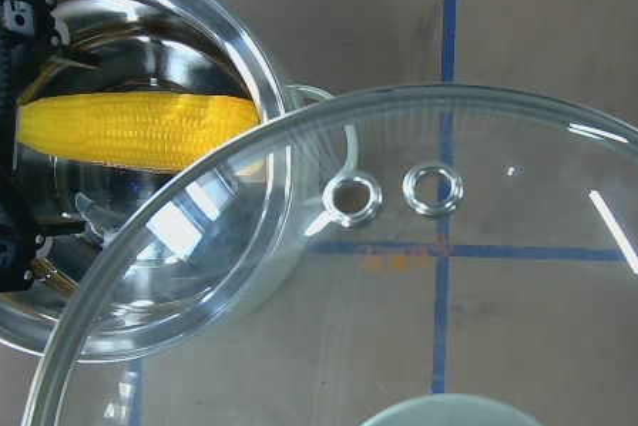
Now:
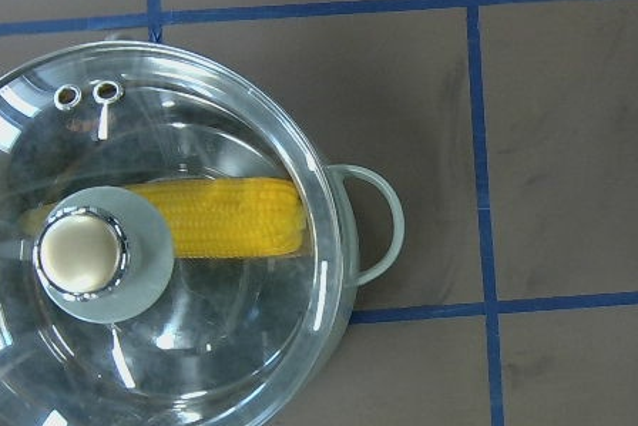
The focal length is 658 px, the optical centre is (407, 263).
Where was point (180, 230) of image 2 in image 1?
[141, 140]
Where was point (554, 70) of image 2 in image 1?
[527, 23]
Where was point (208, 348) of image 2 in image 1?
[166, 262]
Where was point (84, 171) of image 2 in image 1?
[55, 76]
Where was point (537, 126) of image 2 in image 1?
[505, 76]
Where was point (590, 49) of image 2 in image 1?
[564, 5]
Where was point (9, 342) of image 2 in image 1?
out of view
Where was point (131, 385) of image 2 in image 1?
hidden
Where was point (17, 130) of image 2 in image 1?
out of view
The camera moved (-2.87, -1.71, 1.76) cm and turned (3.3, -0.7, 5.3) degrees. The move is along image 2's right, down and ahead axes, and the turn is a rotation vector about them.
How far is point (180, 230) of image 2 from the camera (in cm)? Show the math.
In image 1: (141, 140)
Lens distortion: small
Without the rotation = (141, 140) rotated by (-3.3, 0.7, -5.3) degrees = (144, 204)
Shift in x = 144 - 180 = -36 px
Pixels from centre = 144 - 407 = -263 px
Depth = (focal length * move right - pixels from centre * move ahead) / shift = (658 * (-2.87) - (-263) * 1.76) / (-36) = (-1888.46 - (-462.88)) / (-36) = -1425.58 / (-36) = 39.6 cm
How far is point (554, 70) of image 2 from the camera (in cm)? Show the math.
In image 1: (527, 23)
Lens distortion: small
Without the rotation = (527, 23) rotated by (-3.3, 0.7, -5.3) degrees = (512, 54)
Shift in x = 512 - 554 = -42 px
Pixels from centre = 512 - 407 = 105 px
Depth = (focal length * move right - pixels from centre * move ahead) / shift = (658 * (-2.87) - 105 * 1.76) / (-42) = (-1888.46 - 184.8) / (-42) = -2073.26 / (-42) = 49.4 cm
